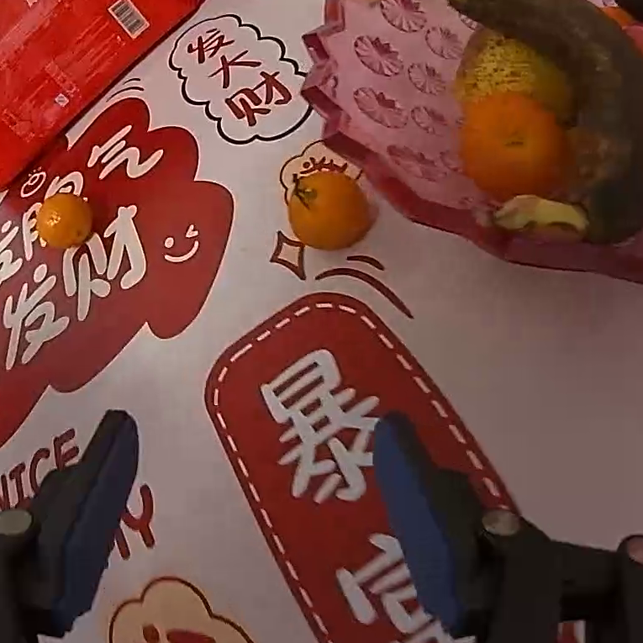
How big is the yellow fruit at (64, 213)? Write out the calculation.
Real span ≈ 3.9 cm
Opposite edges: (64, 192), (64, 248)
Span in the image = 248 − 192 = 56 px
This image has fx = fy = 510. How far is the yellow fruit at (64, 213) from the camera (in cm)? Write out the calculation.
Depth = focal length × real span / span in the image = 510 × 3.9 / 56 = 35.5 cm
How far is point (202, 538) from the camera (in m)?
0.218
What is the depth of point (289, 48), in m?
0.367
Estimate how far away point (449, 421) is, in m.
0.196
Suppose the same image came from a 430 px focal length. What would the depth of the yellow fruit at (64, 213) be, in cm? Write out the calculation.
Depth = focal length × real span / span in the image = 430 × 3.9 / 56 = 29.9 cm
